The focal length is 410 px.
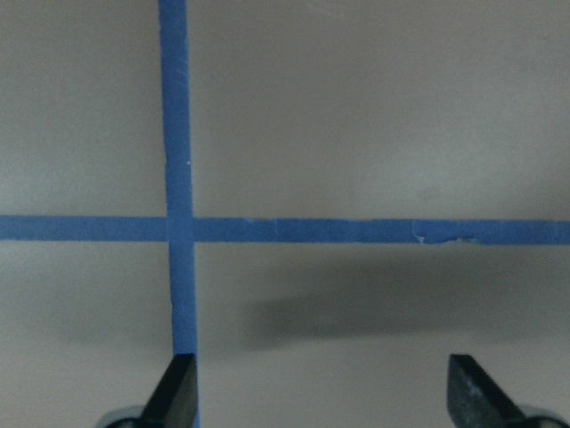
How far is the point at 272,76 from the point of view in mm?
164

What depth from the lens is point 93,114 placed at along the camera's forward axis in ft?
0.545

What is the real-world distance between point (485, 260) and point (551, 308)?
41mm

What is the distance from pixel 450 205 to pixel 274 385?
0.365ft

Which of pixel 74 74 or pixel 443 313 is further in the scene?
pixel 443 313

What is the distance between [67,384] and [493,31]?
0.769ft

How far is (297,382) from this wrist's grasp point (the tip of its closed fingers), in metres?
0.033

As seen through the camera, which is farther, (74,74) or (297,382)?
(297,382)

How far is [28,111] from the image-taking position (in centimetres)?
16.5

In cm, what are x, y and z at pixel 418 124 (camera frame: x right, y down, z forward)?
(5.4, -3.7, 17.1)

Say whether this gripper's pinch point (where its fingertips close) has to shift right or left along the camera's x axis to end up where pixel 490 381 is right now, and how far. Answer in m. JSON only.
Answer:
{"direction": "right", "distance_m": 0.049}

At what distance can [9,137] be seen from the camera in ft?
0.547

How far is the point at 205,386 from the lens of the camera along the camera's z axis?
0.604 feet

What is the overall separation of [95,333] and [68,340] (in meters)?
0.012

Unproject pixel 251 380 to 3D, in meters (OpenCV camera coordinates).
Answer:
(-0.017, 0.075, 0.185)

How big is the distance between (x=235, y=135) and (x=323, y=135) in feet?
0.118

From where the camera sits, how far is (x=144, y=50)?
0.161 metres

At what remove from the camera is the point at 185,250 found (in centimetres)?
17.2

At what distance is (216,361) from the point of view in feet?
0.601

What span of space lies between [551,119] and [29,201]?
22.0cm

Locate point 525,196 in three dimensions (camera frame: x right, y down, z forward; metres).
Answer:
(0.102, -0.007, 0.177)

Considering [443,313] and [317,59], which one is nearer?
[317,59]

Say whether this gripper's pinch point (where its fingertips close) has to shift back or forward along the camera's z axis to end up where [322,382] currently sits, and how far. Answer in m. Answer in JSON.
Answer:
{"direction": "forward", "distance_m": 0.027}

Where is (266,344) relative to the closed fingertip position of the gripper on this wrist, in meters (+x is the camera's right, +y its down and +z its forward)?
(-0.022, 0.000, 0.022)

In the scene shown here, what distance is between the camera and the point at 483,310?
184mm
